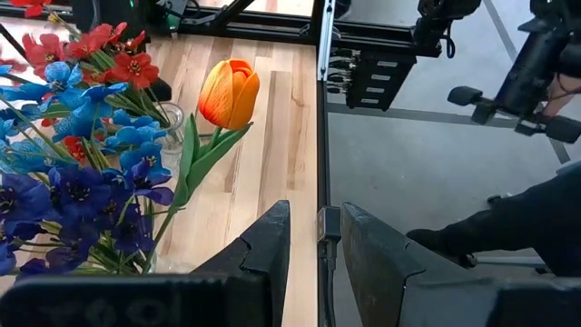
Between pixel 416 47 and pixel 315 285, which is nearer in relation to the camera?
pixel 315 285

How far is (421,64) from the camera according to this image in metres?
2.093

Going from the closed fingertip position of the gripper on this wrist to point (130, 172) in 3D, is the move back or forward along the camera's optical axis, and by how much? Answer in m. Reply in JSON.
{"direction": "forward", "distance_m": 0.070}

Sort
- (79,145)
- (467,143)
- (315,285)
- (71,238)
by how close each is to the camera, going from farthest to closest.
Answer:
(467,143)
(315,285)
(79,145)
(71,238)

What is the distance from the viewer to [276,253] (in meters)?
0.068

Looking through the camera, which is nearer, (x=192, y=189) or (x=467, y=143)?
(x=192, y=189)

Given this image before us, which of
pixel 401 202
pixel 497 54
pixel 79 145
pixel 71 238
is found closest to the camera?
pixel 71 238

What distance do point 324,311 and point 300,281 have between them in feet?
0.166

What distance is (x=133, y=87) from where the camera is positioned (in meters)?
0.261

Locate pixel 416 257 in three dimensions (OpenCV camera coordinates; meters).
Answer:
(0.028, 0.021, 0.066)

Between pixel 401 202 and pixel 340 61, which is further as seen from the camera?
pixel 401 202

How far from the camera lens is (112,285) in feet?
0.114

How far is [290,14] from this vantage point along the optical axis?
69.0 centimetres

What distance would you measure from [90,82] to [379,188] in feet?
4.775

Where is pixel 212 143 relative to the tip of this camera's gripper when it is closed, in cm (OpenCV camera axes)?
(-6.7, -3.5, 10.0)

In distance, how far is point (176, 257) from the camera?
0.422 m

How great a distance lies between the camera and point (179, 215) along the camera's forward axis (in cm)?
45.2

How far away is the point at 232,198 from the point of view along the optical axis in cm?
47.4

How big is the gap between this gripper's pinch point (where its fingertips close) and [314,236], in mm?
358

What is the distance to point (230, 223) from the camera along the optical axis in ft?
1.488

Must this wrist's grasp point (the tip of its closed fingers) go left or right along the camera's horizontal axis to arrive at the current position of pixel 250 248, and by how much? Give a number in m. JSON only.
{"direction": "left", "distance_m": 0.020}

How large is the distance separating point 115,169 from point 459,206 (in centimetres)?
169.2

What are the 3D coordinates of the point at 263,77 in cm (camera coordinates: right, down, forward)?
(-5.9, -18.2, 60.8)

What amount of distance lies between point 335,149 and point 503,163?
100.9 centimetres

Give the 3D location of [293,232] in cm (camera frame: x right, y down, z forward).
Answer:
(0.2, 10.2, 45.6)

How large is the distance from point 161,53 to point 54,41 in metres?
0.406

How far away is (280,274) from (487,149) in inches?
80.86
